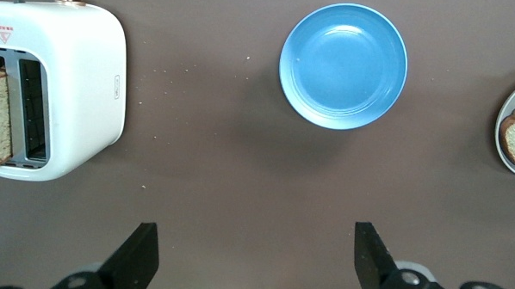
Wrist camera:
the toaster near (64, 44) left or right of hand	left
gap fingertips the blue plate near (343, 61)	41.0 centimetres
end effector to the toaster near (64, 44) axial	23.2 centimetres
